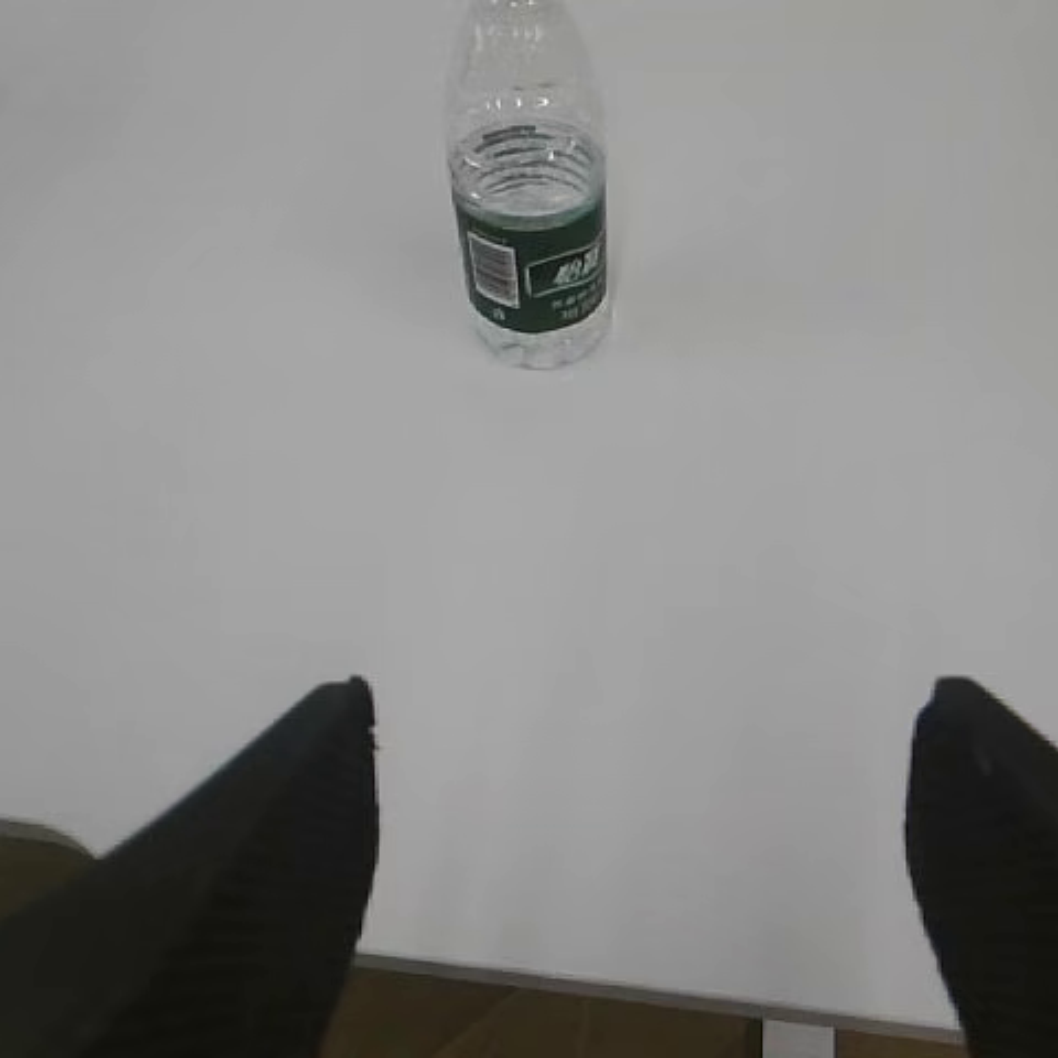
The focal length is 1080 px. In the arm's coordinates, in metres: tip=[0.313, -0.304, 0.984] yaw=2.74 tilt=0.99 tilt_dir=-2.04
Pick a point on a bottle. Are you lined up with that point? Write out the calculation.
Bottle: pixel (523, 100)
Where the gripper would land, going straight down: (557, 996)
Error right in the picture ~ -0.021 m
Error up in the picture ~ 0.266 m
Picture right, in the arm's axes = (cos(yaw), sin(yaw)) = (cos(2.74), sin(2.74)) = (-0.920, 0.391)
Picture up, in the arm's axes = (-sin(yaw), cos(yaw)) = (-0.391, -0.920)
Move = error right * picture right + error up * picture up = -0.021 * (-0.920, 0.391) + 0.266 * (-0.391, -0.920) = (-0.085, -0.253) m
Goal = tip + move = (0.313, -0.304) + (-0.085, -0.253) = (0.228, -0.557) m
Distance to move = sqrt((-0.085)**2 + (-0.253)**2) = 0.267 m
Lined up (within 0.02 m)? 0.267 >= 0.02, so no
